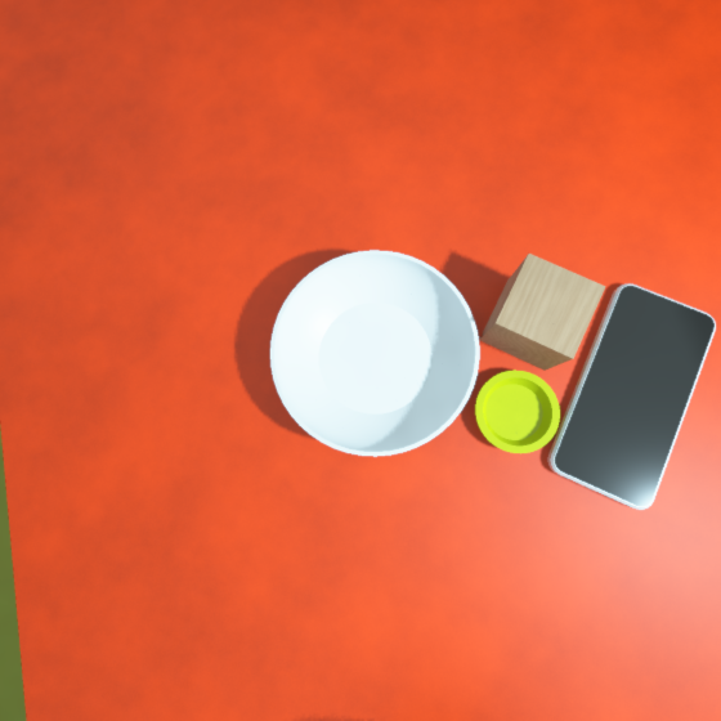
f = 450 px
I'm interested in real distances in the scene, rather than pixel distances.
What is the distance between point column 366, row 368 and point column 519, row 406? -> Roughly 10.7 cm.
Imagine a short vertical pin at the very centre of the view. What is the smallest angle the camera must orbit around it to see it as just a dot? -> Roughly 10 deg.
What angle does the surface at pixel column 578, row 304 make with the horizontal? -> Roughly 0 deg.
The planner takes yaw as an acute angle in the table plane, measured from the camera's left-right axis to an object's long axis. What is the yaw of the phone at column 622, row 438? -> Roughly 65 deg.
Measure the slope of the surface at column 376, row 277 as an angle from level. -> Roughly 44 deg.
